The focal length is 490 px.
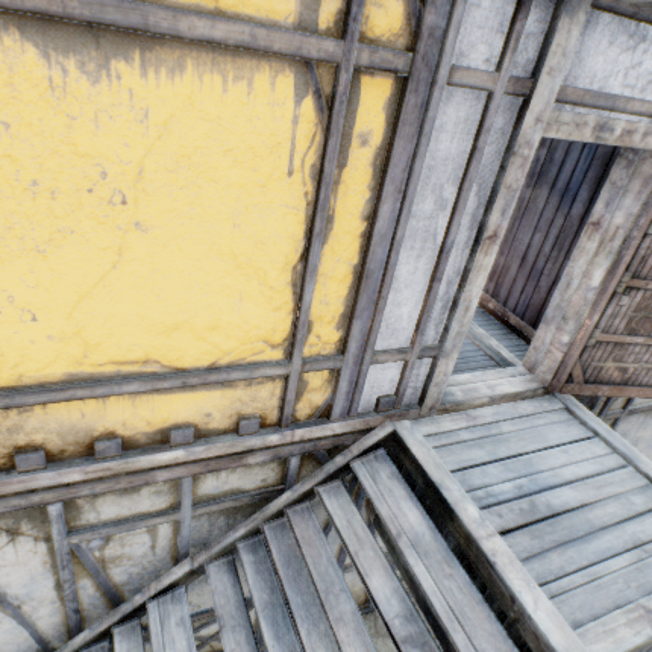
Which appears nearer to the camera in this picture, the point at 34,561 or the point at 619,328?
the point at 34,561

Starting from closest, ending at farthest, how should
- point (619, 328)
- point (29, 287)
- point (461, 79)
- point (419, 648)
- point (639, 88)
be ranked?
1. point (29, 287)
2. point (461, 79)
3. point (419, 648)
4. point (639, 88)
5. point (619, 328)

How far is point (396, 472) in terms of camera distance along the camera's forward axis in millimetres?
3461

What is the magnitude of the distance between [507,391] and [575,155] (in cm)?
243

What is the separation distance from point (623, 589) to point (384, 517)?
140 centimetres

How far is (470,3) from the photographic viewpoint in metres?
2.33

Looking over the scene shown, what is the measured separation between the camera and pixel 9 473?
2.69m

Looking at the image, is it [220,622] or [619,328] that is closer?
[220,622]

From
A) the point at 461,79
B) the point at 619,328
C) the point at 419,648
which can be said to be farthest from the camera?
the point at 619,328

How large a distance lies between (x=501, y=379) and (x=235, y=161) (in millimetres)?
3141

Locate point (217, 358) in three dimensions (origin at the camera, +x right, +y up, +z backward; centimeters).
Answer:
(-64, -19, -286)

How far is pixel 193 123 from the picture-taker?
2121 mm

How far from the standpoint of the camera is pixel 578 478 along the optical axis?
11.6 feet

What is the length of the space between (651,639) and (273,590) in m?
2.19

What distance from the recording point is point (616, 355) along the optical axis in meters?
4.23

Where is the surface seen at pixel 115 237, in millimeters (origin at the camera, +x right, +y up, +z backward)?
(-982, 414, -2249)

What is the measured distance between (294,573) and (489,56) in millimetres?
3317

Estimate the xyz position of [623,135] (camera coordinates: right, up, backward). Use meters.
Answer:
(1.92, 1.23, -3.16)

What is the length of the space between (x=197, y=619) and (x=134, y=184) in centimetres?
378

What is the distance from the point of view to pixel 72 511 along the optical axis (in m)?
3.00

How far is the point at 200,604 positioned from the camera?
413 cm

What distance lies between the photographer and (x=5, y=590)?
123 inches

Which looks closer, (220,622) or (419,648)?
(419,648)
